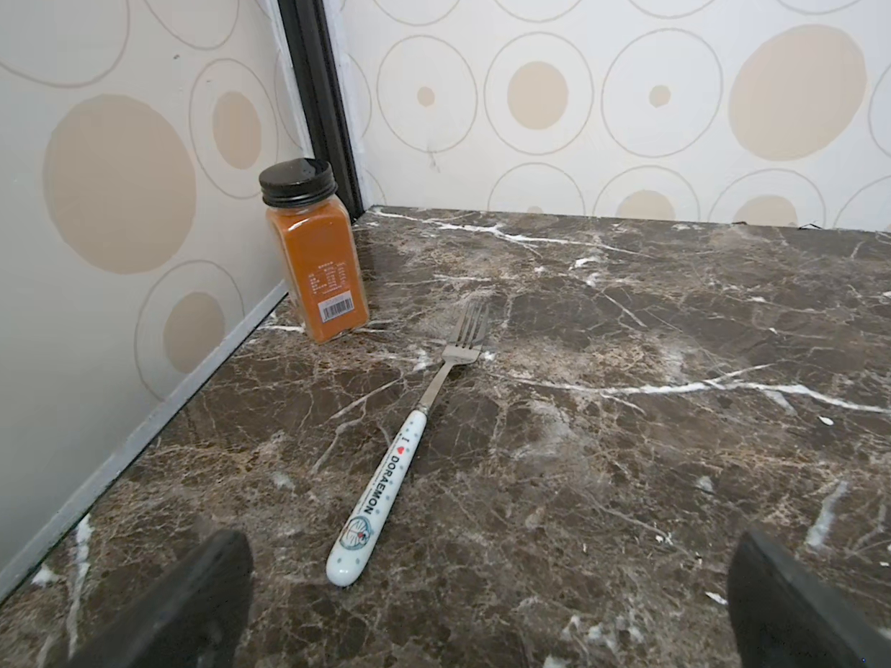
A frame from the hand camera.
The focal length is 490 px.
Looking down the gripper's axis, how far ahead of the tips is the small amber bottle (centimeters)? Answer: Looking down the gripper's axis, the fingertips are behind the small amber bottle by 21.4 centimetres.
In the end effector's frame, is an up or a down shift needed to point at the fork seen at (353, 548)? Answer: In the gripper's own frame, pointing straight at the fork seen at (353, 548) requires the gripper to move down.
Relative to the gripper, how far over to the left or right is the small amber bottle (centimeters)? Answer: In the left-right direction, the small amber bottle is displaced from the claw by 10.4 centimetres to the left.
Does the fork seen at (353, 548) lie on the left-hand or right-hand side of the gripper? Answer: Aligning the TCP with the fork requires a shift to the left.
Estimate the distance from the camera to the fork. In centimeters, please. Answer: The z-distance from the camera to the fork is 20.3 centimetres.
